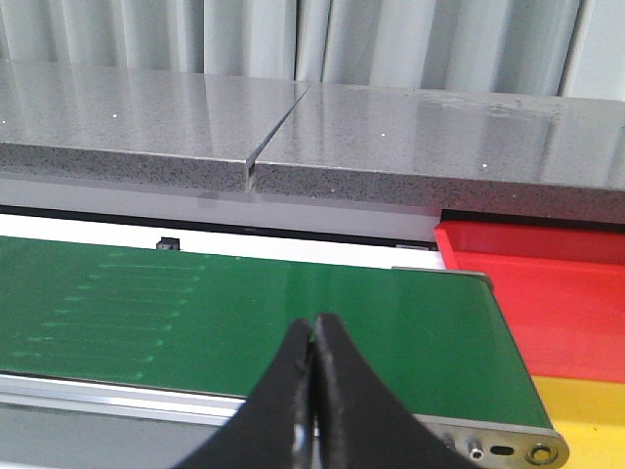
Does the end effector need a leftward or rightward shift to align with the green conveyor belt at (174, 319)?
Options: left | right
left
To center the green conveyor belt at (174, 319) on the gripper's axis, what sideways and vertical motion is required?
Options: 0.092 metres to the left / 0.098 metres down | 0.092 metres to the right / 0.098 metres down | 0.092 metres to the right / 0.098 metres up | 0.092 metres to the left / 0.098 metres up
0.092 metres to the left / 0.098 metres down
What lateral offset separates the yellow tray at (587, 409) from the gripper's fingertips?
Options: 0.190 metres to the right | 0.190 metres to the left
0.190 metres to the right
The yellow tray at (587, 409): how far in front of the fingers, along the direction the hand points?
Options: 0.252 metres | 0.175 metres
0.175 metres
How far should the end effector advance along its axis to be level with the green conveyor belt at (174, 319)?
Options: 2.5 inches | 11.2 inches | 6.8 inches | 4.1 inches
6.8 inches
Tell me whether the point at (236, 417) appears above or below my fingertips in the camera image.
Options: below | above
below
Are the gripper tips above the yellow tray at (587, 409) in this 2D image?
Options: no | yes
yes
